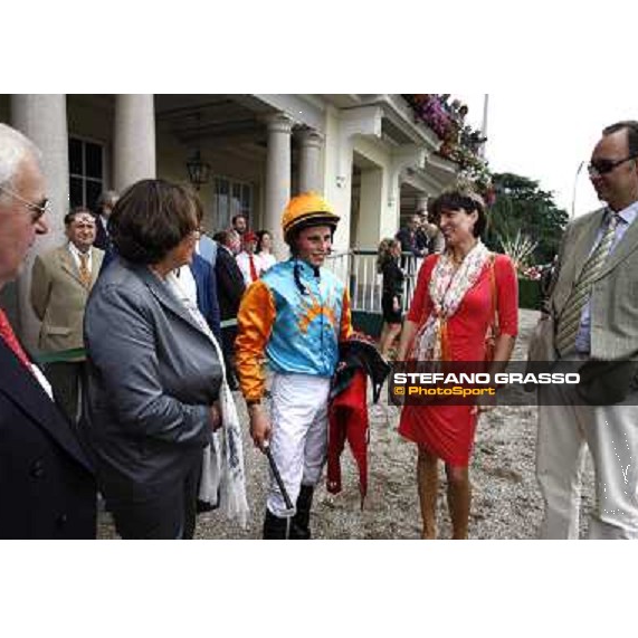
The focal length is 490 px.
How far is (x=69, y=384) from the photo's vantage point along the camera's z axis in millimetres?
2568

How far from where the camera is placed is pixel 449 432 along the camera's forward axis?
206 cm

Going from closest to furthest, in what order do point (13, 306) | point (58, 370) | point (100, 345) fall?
point (100, 345)
point (58, 370)
point (13, 306)

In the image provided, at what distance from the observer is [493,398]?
7.02ft

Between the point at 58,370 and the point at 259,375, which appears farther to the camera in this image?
the point at 58,370

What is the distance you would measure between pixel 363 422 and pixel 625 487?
0.97 metres

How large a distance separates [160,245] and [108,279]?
17cm

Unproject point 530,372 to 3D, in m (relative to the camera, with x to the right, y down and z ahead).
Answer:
(0.88, 0.22, 2.03)

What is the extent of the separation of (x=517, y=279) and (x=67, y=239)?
8.32 feet

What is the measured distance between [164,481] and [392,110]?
553 cm

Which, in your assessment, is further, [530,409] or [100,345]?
[530,409]

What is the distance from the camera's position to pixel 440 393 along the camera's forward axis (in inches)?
82.0

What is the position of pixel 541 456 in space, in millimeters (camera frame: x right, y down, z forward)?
(908, 561, 1995)

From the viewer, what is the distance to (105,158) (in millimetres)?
6749

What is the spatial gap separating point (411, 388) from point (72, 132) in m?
6.05

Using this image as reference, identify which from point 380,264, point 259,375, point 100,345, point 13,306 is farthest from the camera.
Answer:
point 380,264

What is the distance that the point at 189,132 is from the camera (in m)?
7.58

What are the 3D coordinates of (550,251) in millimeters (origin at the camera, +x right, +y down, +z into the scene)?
(1012, -294, 2136)

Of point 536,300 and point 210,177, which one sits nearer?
point 536,300

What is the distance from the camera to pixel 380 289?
253 inches

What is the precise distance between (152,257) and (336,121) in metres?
5.71

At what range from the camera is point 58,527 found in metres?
1.14

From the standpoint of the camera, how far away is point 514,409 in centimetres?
428
